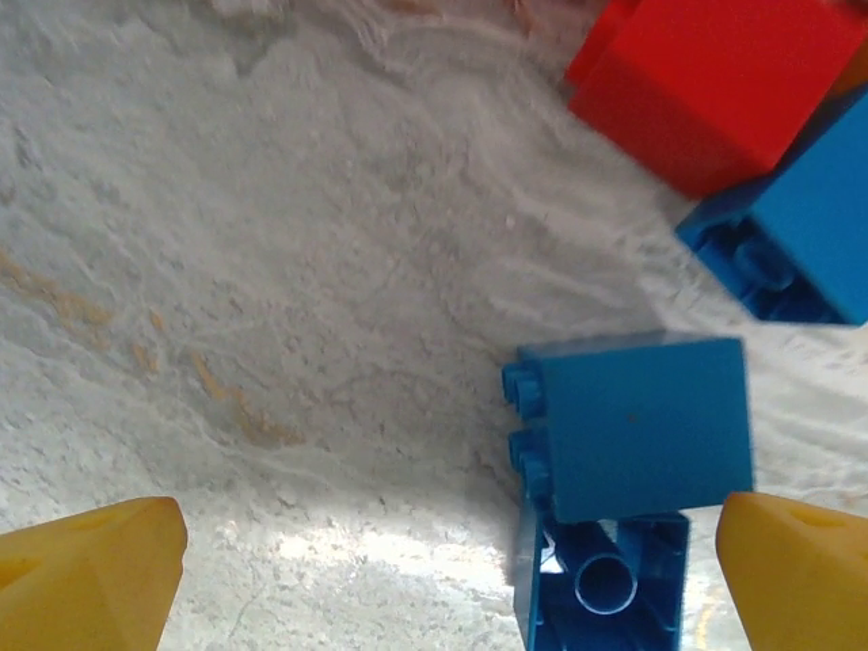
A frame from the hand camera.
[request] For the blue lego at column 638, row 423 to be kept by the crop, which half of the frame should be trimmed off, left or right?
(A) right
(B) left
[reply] B
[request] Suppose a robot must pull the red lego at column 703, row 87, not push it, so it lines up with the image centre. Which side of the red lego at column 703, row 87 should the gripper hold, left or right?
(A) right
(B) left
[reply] B
